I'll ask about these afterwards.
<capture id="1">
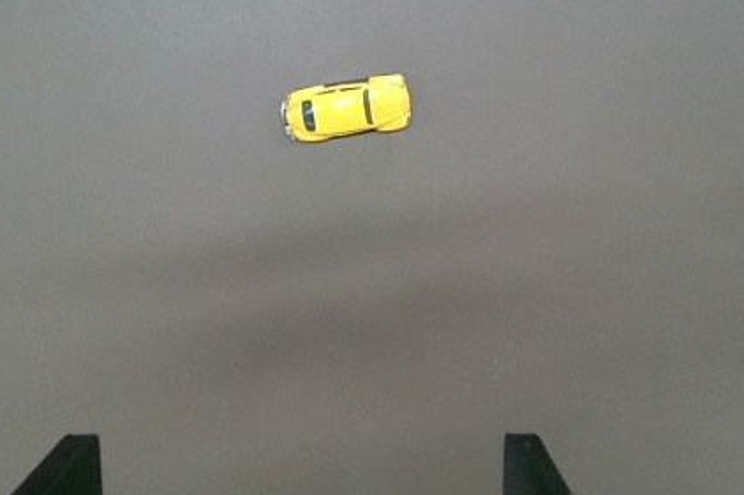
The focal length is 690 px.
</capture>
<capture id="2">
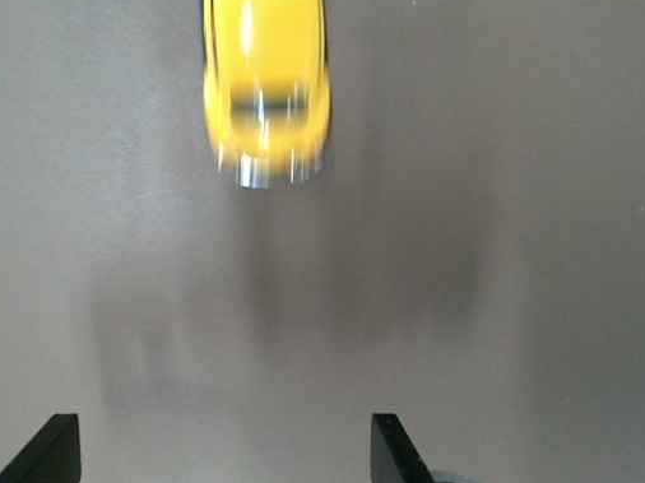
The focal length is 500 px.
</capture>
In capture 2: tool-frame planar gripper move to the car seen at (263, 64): 1.2 cm right; 11.9 cm up
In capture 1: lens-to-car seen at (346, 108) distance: 56.9 cm
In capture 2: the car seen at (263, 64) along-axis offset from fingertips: 1.0 cm
